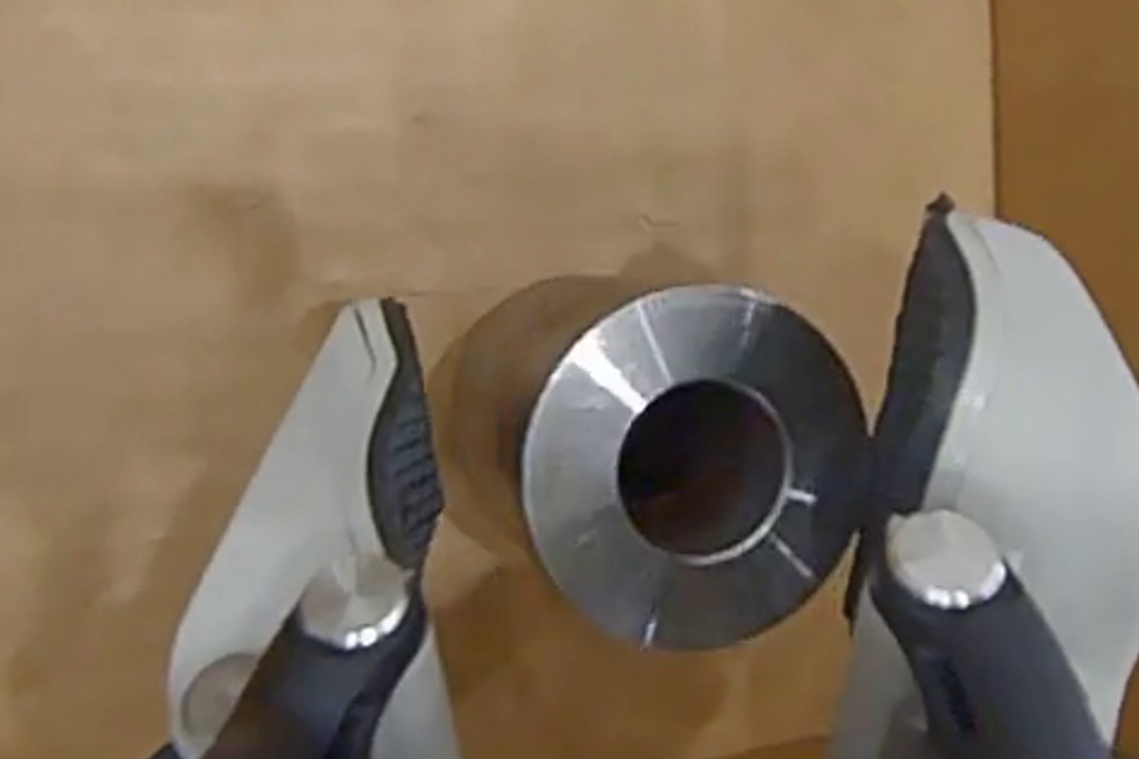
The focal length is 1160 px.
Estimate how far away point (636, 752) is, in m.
0.172
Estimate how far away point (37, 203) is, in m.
0.141
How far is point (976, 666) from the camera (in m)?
0.082
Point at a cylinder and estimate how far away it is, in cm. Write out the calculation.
Pixel: (576, 456)
Opposite edges: (648, 646), (662, 287)
Size in pixels = √((662 - 648)² + (646 - 287)²) = 359 px
Real size ≈ 3.6 cm
Distance = focal length · real size / size in pixels = 1160 · 3.6 / 359 = 11.6 cm
